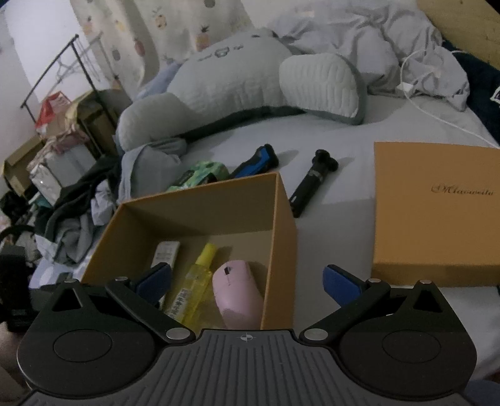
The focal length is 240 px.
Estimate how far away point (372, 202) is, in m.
0.332
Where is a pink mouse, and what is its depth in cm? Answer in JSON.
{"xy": [240, 303], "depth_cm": 26.3}
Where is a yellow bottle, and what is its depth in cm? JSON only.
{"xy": [186, 302], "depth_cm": 29.2}
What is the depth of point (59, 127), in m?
1.120
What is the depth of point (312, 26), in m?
0.682
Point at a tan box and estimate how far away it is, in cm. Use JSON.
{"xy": [438, 193], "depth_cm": 23.6}
